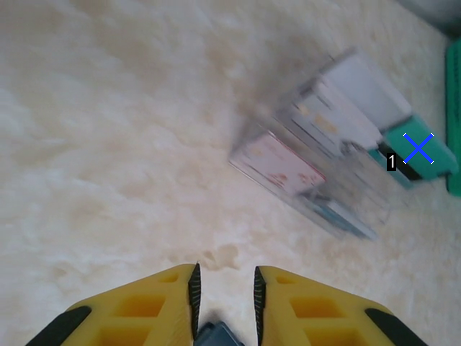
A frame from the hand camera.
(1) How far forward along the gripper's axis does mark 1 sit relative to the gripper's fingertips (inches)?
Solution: Only counting the approach direction, mark 1 is forward of the fingertip plane by 7.9 in.
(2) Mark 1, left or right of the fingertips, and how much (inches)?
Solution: Taken left-right from the claw, mark 1 is located 7.6 in to the right.
